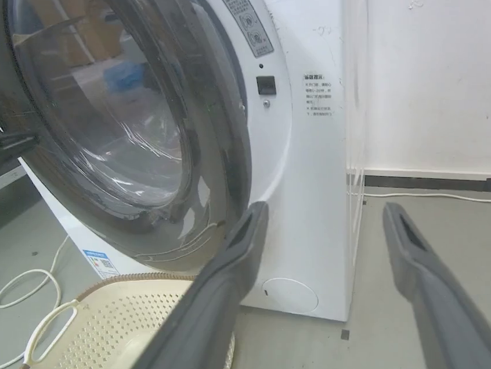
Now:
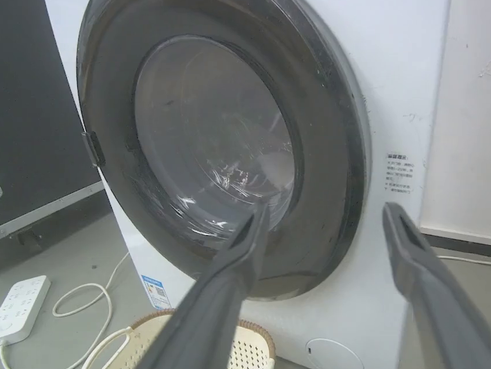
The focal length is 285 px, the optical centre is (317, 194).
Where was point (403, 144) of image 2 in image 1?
[317, 62]
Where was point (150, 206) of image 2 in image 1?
[70, 170]
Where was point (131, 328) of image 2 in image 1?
[77, 300]
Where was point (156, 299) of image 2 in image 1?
[105, 272]
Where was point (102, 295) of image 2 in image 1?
[47, 279]
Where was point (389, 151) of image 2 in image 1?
[305, 72]
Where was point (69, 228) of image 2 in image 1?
out of view
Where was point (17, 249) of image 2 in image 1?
out of view
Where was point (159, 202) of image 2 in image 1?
[79, 165]
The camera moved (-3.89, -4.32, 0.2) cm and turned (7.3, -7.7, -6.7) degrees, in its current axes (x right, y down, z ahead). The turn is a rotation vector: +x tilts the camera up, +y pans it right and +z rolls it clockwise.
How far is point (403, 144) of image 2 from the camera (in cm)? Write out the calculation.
In image 1: (317, 62)
Lens distortion: small
Corrected for the turn = (317, 62) rotated by (-7.3, 7.7, 6.7) degrees = (367, 106)
Shift in y = 106 - 144 = -38 px
Pixels from centre = 106 - 194 = -88 px
Depth = (focal length * move down - pixels from centre * move ahead) / shift = (285 * (-4.32) - (-88) * 0.2) / (-38) = (-1231.2 - (-17.6)) / (-38) = -1213.6 / (-38) = 31.9 cm
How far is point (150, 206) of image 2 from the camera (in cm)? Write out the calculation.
In image 1: (70, 170)
Lens distortion: too large to triangulate
Estimated depth ~ 50.9 cm
